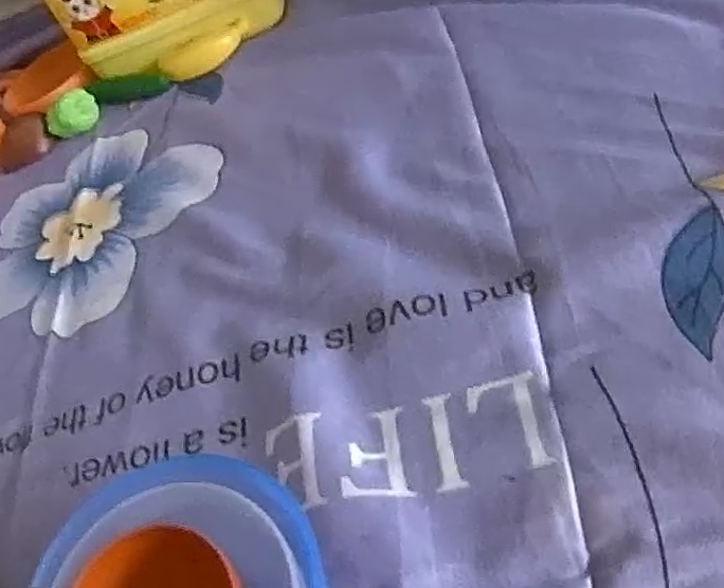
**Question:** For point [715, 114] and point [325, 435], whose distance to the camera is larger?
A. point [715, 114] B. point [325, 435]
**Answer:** A.

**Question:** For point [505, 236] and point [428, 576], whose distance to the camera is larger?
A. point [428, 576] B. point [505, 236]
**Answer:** B.

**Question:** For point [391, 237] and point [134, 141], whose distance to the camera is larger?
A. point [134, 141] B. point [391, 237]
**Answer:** A.

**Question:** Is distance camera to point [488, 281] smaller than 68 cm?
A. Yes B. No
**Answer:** A.

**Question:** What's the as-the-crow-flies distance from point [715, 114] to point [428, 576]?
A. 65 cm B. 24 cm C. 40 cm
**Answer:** B.

